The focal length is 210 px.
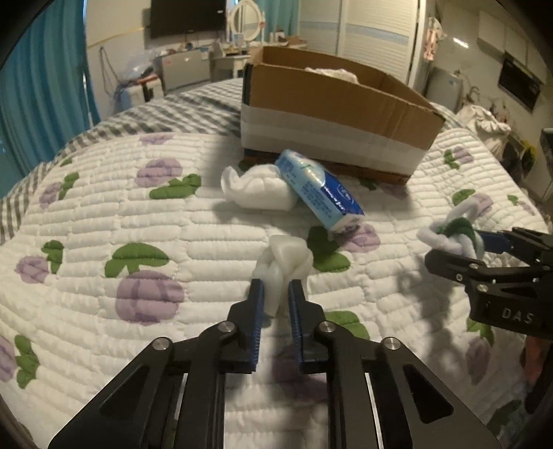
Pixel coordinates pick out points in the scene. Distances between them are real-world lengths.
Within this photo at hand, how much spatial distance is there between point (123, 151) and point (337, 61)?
0.337m

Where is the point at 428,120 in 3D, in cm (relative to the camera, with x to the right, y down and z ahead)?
(16.2, -11.7, 15.6)

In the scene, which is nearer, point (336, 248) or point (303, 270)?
point (303, 270)

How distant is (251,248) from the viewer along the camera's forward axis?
15.0 centimetres

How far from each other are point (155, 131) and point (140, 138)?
27 millimetres

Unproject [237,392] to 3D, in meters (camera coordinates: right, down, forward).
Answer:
(-0.019, 0.083, 0.087)

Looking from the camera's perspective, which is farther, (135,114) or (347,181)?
(135,114)

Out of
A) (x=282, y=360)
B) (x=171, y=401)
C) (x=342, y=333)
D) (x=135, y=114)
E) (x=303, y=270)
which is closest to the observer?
(x=171, y=401)

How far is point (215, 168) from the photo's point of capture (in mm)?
202

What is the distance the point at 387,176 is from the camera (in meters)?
0.229

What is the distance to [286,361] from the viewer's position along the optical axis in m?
0.101

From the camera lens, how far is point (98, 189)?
159mm

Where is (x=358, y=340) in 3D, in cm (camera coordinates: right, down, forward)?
(3.3, 4.3, 7.2)

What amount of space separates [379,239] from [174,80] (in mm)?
1712

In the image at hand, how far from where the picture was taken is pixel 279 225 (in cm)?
16.8

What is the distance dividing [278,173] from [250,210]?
0.122 feet

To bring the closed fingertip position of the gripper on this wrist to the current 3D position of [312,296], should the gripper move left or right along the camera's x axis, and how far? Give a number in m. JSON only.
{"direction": "right", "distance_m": 0.026}

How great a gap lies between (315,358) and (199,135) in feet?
0.870

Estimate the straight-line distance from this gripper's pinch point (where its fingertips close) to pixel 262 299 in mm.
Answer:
22

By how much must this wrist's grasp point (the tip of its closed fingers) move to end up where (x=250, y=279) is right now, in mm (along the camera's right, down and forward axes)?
(-15, -4, 6)

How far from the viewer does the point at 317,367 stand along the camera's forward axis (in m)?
0.065

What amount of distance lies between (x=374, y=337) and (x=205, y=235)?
137mm

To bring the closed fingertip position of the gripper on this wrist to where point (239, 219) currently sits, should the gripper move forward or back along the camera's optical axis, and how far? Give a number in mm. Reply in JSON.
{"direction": "forward", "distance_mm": 34}

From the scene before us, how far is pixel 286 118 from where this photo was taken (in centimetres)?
17.2

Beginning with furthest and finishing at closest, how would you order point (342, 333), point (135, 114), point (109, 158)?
point (135, 114)
point (109, 158)
point (342, 333)

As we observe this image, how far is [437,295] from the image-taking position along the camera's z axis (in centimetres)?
13.3

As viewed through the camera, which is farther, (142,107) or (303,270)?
(142,107)
